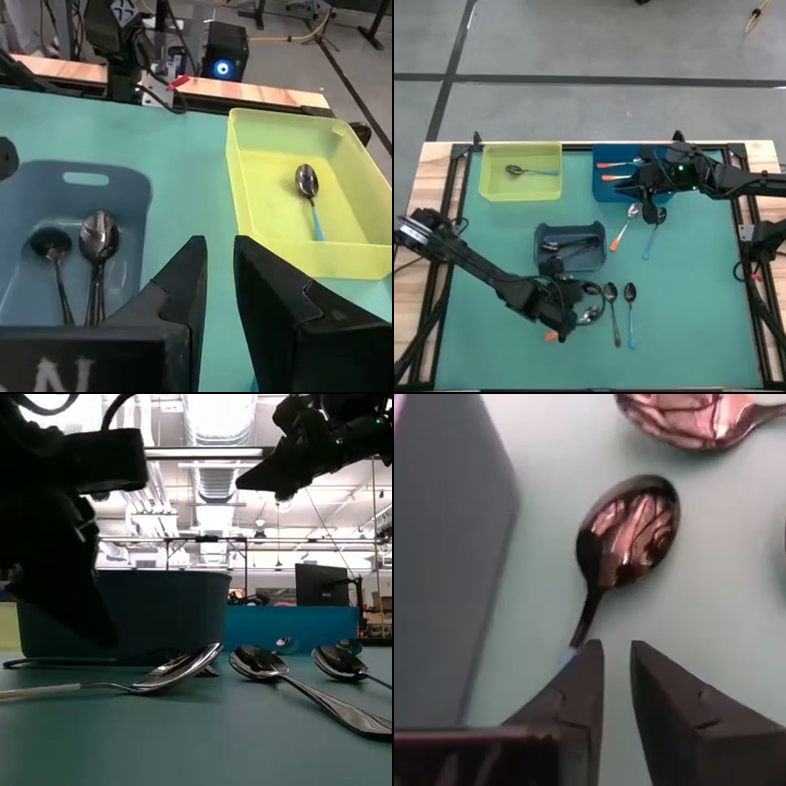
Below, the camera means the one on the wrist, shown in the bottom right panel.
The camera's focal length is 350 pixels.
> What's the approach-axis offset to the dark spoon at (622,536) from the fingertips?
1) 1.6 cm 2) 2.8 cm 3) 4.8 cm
2)
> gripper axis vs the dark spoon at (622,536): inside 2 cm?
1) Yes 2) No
2)
